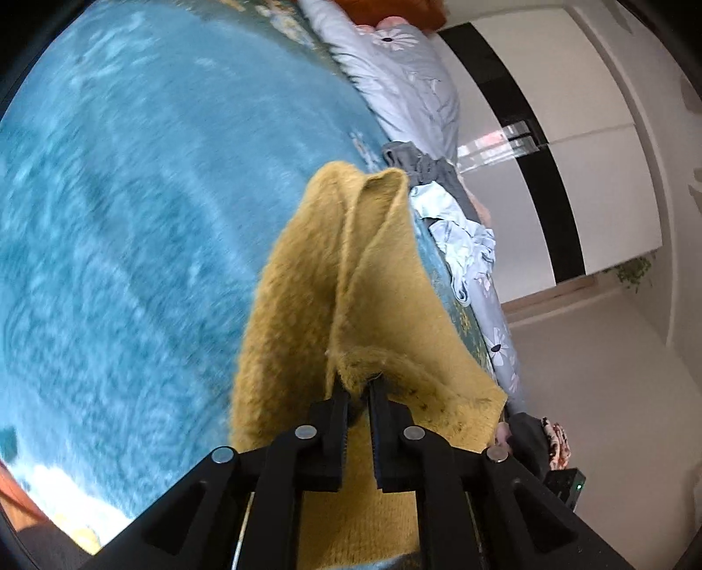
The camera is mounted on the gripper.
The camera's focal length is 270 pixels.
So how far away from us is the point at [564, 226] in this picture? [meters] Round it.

That's 1.48 m.

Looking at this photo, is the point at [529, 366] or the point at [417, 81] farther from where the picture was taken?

The farther one is the point at [529, 366].

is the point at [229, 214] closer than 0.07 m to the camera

no

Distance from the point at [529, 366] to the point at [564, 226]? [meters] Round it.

1.77 m

